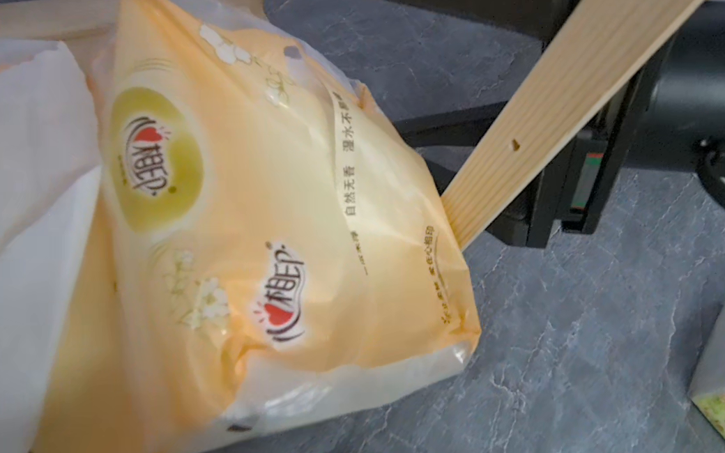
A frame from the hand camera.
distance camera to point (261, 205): 0.140 m
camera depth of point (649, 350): 0.253 m
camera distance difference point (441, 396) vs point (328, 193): 0.073 m
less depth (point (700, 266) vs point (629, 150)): point (629, 150)
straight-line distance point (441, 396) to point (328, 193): 0.121 m
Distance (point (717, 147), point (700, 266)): 0.212 m
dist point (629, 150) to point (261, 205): 0.117 m
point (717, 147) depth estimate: 0.131 m
